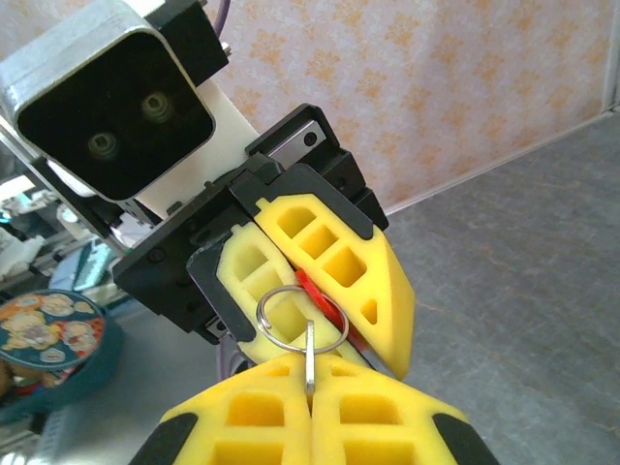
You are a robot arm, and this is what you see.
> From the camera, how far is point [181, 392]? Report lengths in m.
0.596 m.
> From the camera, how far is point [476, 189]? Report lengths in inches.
Its depth is about 27.2 in.
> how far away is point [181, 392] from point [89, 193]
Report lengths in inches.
They're about 13.6 in apart.
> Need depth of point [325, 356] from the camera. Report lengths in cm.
Point [325, 356] sits about 8.8 cm away.
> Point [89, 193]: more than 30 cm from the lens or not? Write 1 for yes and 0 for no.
1
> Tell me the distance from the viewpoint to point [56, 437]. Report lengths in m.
Depth: 0.622 m.
